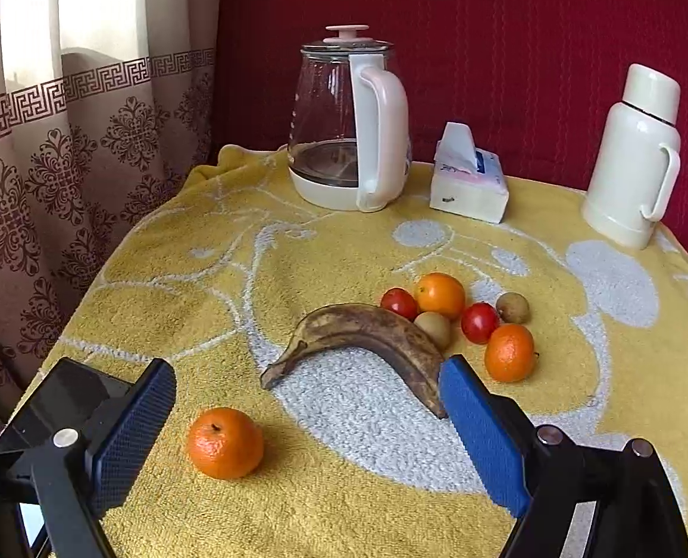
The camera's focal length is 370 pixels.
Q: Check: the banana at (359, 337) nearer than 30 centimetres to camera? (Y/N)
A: Y
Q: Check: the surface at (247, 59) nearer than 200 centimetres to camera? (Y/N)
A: Y
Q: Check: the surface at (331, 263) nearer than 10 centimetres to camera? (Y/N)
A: N
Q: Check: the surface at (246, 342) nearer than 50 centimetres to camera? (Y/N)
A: Y
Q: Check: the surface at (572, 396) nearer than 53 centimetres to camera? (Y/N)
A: Y
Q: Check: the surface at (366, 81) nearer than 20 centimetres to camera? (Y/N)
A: N
